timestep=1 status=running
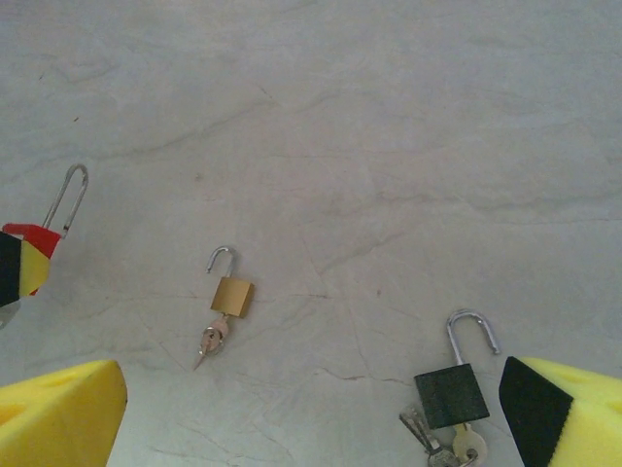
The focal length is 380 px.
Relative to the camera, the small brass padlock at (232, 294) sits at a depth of 0.260 m.
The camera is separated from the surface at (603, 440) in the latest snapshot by 0.063 m.
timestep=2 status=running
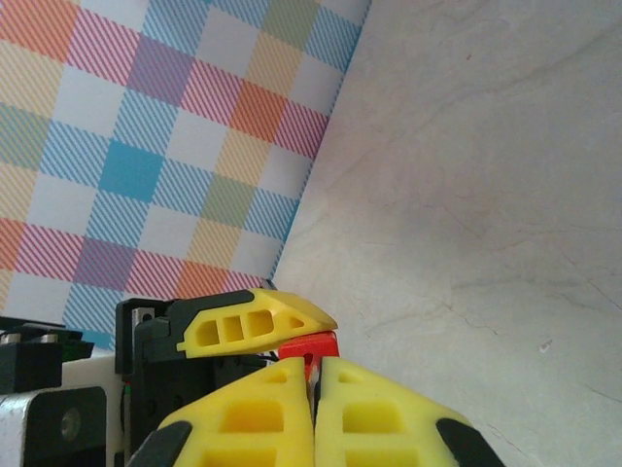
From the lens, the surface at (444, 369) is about 0.327 m away.
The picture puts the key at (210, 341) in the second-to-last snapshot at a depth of 0.255 m.
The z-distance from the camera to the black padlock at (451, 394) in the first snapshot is 0.204 m.
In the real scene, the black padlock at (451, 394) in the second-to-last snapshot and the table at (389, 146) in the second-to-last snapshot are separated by 0.177 m, point to point.
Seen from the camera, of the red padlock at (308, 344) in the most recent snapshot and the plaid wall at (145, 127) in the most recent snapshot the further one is the plaid wall.
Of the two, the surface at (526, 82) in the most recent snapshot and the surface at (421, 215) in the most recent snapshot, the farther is the surface at (421, 215) in the most recent snapshot.
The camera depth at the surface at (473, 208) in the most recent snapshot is 0.344 m.
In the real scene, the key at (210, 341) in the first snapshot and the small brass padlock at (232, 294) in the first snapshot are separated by 0.033 m, point to point.
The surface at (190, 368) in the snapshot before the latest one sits 0.256 m from the camera.
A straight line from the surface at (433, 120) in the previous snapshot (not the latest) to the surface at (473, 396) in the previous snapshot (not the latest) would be 0.196 m long.
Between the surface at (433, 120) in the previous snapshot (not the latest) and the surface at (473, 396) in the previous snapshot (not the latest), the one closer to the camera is the surface at (473, 396) in the previous snapshot (not the latest).
